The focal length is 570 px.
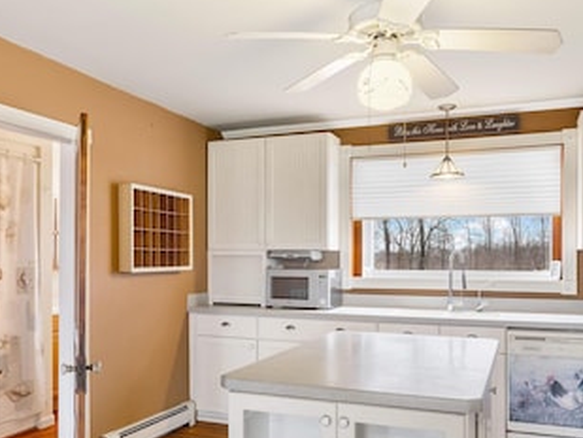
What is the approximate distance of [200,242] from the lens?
481 cm

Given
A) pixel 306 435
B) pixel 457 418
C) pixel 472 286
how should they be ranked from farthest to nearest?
pixel 472 286
pixel 306 435
pixel 457 418

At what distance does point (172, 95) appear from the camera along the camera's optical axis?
13.3 feet

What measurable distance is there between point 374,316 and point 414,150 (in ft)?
4.64

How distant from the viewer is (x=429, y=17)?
9.07 ft

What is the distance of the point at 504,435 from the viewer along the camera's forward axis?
3.64 m

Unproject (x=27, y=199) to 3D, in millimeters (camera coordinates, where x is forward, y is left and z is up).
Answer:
(4445, 2044, 142)

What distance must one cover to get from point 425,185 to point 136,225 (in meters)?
2.22

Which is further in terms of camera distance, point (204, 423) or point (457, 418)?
point (204, 423)

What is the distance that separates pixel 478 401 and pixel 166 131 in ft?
11.2

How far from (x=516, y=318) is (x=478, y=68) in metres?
1.60

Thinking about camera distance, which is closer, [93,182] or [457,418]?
[457,418]

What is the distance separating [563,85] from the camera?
12.5 feet

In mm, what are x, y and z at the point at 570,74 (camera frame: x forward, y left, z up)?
(3591, -1700, 867)

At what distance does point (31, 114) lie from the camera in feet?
10.3

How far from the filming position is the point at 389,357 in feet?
7.34

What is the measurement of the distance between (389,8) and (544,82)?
219 centimetres

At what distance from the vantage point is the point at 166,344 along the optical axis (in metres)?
4.27

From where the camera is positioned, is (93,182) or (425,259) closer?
(93,182)

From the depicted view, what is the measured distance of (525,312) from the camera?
4124mm

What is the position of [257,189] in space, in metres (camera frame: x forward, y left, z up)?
(4.69, 0.28, 0.23)

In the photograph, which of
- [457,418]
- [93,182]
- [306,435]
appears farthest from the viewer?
[93,182]

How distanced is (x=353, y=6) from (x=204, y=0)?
25.7 inches
